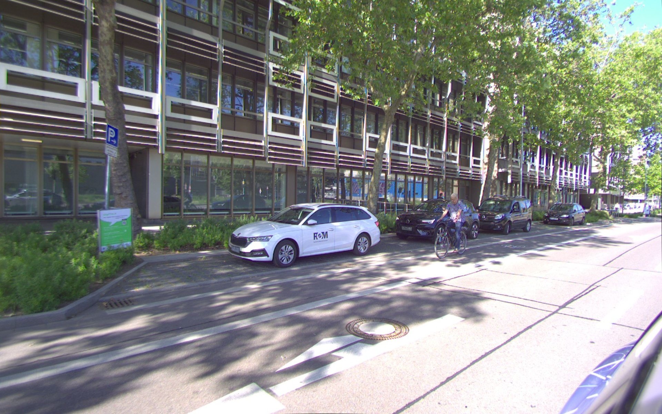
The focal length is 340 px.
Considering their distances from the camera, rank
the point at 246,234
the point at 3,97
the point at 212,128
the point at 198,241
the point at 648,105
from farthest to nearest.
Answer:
the point at 648,105 → the point at 212,128 → the point at 3,97 → the point at 198,241 → the point at 246,234

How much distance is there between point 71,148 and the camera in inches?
616

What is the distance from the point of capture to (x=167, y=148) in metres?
15.4

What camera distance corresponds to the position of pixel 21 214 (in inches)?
574

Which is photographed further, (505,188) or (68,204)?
(505,188)

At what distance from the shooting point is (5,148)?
15137 mm

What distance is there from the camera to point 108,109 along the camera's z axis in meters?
8.78

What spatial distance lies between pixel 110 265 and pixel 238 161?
12240 mm

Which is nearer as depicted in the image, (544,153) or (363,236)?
(363,236)

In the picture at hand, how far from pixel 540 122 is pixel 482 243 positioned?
55.5 ft

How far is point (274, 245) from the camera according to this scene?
7970mm

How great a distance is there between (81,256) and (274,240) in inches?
148

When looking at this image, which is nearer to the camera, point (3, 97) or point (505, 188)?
point (3, 97)

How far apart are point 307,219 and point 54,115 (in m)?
10.2

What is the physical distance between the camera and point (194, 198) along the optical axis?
24338 mm

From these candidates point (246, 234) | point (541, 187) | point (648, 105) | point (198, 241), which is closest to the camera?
point (246, 234)

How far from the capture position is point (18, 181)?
1716cm

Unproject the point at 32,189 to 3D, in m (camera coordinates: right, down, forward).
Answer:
(-12.86, -0.56, 14.98)

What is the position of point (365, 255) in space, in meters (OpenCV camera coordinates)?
(1.13, 1.45, 9.94)

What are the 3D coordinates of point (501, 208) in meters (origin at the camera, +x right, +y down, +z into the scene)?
(8.52, 0.27, 16.72)

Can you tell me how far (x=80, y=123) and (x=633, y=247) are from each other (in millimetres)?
20454

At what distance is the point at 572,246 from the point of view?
39.0ft

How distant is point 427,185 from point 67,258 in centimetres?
2752
